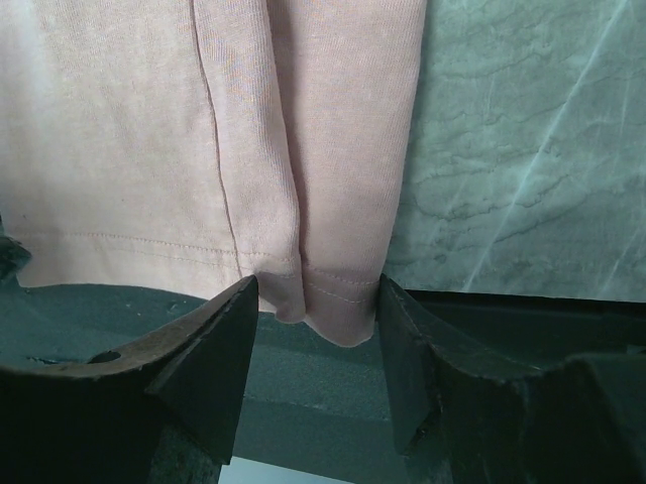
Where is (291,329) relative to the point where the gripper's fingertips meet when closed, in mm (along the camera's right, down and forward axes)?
(-12, 21, 25)

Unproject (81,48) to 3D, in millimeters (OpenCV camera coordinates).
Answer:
(-88, -67, 137)

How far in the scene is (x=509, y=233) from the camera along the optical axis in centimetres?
12.6

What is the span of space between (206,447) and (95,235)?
13.1 cm

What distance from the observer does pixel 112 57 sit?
0.135 m

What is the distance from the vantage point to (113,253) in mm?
182

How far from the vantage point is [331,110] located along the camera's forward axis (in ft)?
0.398

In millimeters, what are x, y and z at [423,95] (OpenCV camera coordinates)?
(27, -43, 116)

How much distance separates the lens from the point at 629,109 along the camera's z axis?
0.332 feet

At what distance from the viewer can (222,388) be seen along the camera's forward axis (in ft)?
0.336

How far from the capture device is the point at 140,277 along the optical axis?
7.14 inches

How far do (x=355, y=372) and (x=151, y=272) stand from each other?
101 millimetres

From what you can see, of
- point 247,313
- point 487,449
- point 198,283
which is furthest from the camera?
point 198,283

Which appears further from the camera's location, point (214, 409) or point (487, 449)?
point (214, 409)

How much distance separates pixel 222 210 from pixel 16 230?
0.124 m

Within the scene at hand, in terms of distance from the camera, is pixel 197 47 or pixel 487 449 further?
pixel 197 47

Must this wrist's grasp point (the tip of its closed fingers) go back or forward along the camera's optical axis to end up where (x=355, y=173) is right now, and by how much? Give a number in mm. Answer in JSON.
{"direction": "back", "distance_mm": 23}

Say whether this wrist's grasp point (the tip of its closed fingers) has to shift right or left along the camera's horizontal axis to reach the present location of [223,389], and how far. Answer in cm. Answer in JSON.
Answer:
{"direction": "left", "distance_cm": 2.3}

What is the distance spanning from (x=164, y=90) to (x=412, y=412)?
0.124 m

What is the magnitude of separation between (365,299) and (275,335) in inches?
2.15

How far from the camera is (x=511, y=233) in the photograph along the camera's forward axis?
0.126 m

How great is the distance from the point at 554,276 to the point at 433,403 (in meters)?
0.082

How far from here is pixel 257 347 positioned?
187mm

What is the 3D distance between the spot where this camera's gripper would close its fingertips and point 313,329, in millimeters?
21

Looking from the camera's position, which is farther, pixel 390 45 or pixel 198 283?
pixel 198 283

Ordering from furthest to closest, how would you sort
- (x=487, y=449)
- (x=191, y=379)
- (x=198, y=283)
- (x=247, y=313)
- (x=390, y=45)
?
(x=198, y=283) > (x=247, y=313) > (x=390, y=45) > (x=191, y=379) > (x=487, y=449)

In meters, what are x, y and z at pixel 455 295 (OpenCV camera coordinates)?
(0.045, 0.020, 0.142)
